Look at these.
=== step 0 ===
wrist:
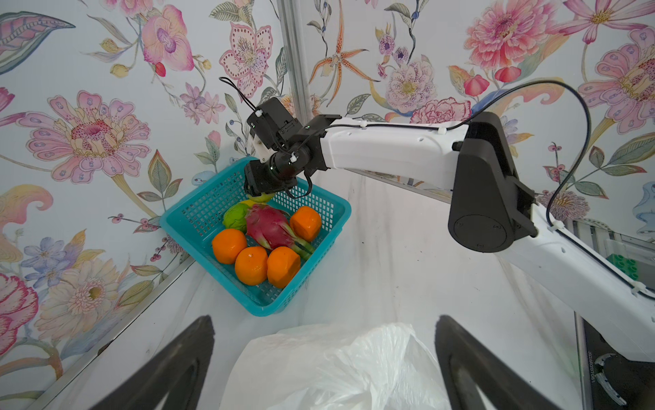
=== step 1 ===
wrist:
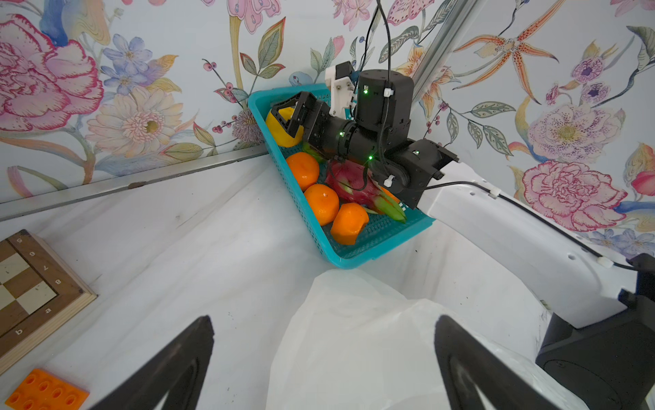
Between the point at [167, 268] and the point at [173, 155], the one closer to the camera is the point at [167, 268].
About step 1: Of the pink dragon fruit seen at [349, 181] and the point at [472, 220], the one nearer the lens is the point at [472, 220].
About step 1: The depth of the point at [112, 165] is 40cm.
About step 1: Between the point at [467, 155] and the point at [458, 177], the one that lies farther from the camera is the point at [467, 155].
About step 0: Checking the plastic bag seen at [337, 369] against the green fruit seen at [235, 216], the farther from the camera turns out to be the green fruit.
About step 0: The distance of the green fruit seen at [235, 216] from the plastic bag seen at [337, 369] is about 44cm.
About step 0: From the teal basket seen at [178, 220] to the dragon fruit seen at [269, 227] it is 22cm.
